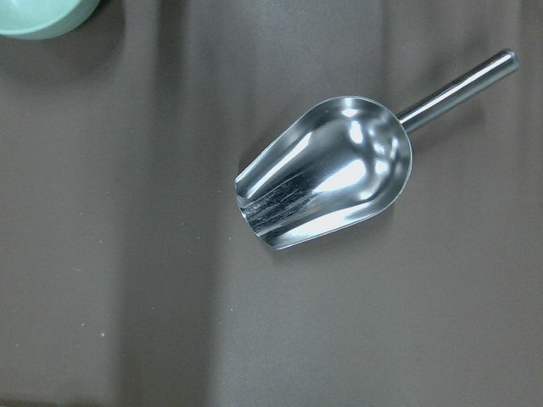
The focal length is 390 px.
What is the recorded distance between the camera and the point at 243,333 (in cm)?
35.0

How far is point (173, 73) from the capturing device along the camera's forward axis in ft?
1.140

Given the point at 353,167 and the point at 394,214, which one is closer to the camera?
the point at 353,167

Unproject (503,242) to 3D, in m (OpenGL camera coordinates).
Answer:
(0.203, -0.035, -0.345)

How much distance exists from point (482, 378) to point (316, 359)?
14.8 cm

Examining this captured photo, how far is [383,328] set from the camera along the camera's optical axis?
0.348 metres

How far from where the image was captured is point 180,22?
0.347 meters

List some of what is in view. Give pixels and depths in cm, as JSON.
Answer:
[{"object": "polished steel scoop", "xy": [327, 175], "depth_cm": 32.5}]

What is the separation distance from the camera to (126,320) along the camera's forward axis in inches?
13.85

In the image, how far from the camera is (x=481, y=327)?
347 millimetres

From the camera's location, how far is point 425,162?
0.345 metres

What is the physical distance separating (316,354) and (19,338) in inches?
10.60

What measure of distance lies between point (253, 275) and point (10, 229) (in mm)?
222

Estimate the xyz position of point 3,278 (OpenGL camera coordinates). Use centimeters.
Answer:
(-24.3, -6.9, -35.3)

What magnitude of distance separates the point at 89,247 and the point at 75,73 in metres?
0.156

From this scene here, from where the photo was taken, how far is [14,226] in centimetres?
35.2

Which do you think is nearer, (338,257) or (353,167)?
(353,167)
